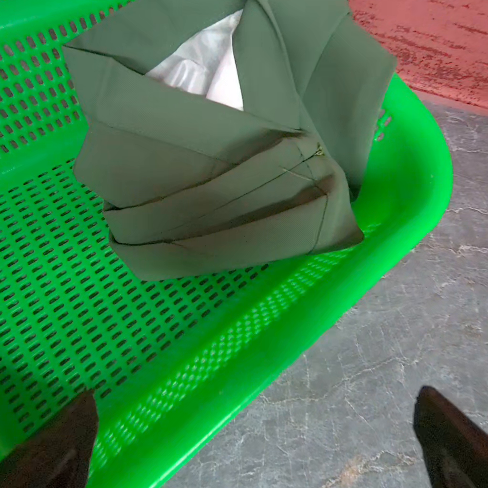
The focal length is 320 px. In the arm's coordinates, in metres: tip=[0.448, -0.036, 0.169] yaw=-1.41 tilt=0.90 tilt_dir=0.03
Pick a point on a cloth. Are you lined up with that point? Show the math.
Cloth: at (226, 186)
Spot straight below the gripper: (236, 394)
Error right in the picture ≈ -0.007 m
Error up in the picture ≈ 0.111 m
Picture right, in the arm's axes = (cos(yaw), sin(yaw)) = (cos(-1.41), sin(-1.41)) = (0.160, -0.987)
Picture up, in the arm's axes = (-sin(yaw), cos(yaw)) = (0.987, 0.160)
Move = error right * picture right + error up * picture up = -0.007 * (0.160, -0.987) + 0.111 * (0.987, 0.160) = (0.108, 0.025) m
Goal = tip + move = (0.448, -0.036) + (0.108, 0.025) = (0.556, -0.011) m
Length of the move = sqrt(0.108^2 + 0.025^2) = 0.111 m
Lined up (within 0.02 m)? 0.111 >= 0.02, so no
